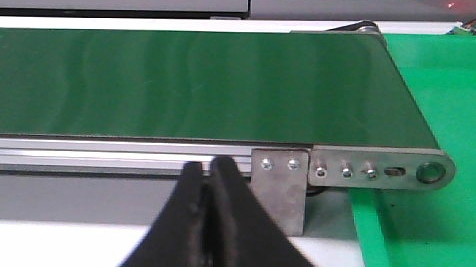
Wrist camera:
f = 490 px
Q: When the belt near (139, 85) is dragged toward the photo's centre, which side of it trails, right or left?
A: Left
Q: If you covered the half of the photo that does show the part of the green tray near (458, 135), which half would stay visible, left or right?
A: Left
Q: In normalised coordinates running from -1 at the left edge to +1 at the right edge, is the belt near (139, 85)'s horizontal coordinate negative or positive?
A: Negative
